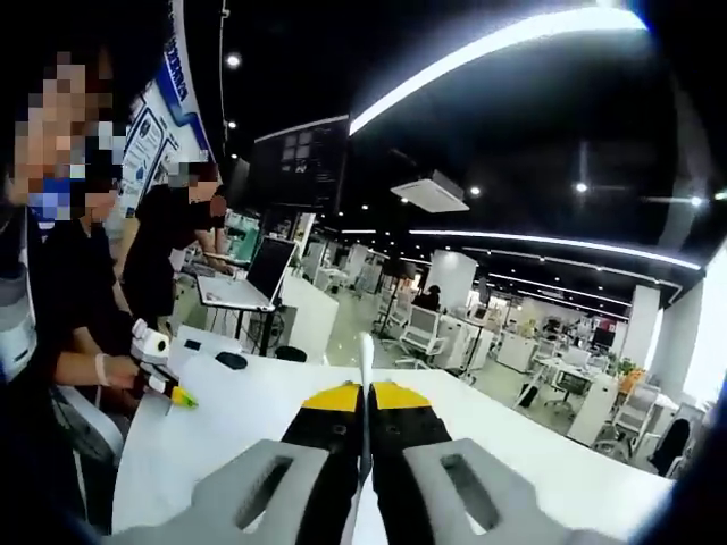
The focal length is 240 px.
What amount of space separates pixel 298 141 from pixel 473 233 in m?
4.446

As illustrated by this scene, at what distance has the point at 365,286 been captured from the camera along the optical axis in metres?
5.266

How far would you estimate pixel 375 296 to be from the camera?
5295 mm

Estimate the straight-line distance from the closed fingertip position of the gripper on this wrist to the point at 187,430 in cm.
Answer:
42.7

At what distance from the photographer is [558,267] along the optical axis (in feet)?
14.480

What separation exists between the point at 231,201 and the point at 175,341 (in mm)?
1120

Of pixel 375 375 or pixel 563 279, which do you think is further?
pixel 563 279

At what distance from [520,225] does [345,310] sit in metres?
3.992

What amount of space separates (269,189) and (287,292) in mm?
1568

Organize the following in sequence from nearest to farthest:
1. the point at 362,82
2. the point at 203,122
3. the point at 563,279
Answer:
the point at 362,82
the point at 203,122
the point at 563,279

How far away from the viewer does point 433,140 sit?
243.8cm

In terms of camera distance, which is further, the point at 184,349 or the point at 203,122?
the point at 203,122

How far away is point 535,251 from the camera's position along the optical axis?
425.7 centimetres

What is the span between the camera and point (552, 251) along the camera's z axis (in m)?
3.962

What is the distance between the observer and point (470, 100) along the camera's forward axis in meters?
1.608

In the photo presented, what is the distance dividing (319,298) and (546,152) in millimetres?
2863

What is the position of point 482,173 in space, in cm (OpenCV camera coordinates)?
(155.1, -135.9, 267.4)

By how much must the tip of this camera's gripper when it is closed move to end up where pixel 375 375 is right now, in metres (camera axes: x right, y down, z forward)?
(0.030, 0.330, 0.742)

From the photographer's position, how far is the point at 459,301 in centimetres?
510.7

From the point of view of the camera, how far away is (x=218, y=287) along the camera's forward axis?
80.5 centimetres

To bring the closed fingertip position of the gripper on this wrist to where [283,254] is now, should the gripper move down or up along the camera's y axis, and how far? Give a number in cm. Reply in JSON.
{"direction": "up", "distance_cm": 13.3}

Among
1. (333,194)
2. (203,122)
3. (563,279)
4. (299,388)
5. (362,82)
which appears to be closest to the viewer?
(299,388)

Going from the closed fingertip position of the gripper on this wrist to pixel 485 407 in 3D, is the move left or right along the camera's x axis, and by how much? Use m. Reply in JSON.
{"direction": "right", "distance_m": 0.470}

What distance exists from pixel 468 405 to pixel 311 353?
179.6 centimetres

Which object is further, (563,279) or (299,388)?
(563,279)

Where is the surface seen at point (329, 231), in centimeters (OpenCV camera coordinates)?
(-79.1, -102.5, 534.8)

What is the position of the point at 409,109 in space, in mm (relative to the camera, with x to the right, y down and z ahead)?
(476, -1770, 2061)
